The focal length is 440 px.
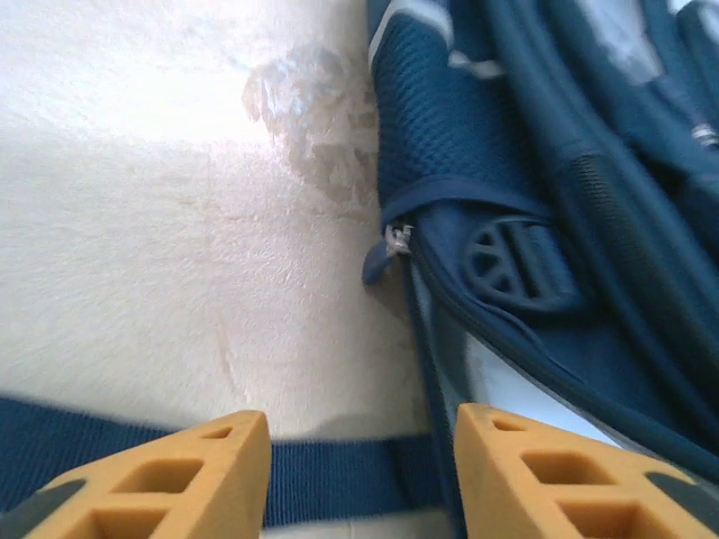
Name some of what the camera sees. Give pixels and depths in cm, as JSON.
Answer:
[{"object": "blue strap", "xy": [336, 477], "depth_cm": 13.7}]

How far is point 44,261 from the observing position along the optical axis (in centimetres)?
11.8

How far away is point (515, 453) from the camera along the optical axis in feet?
0.23

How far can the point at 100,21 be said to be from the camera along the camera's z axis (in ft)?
0.48

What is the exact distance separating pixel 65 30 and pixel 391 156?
0.11 meters

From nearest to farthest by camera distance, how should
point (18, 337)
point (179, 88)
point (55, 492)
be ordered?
1. point (55, 492)
2. point (18, 337)
3. point (179, 88)

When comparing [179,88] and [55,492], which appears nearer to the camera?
[55,492]

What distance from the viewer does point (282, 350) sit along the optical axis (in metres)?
0.14

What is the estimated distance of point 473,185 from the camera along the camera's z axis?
12.4cm

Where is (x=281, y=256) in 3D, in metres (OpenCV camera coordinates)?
(-0.026, -0.004, 0.152)

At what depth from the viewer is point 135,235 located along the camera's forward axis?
0.13 m

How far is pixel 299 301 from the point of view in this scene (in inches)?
5.92

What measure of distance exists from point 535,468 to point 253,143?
0.443 feet

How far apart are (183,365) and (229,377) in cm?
1.4

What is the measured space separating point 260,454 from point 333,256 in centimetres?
8.6

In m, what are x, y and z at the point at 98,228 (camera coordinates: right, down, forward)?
(-0.075, -0.012, 0.127)

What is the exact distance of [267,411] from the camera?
135 mm

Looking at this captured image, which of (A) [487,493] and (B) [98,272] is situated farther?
(B) [98,272]
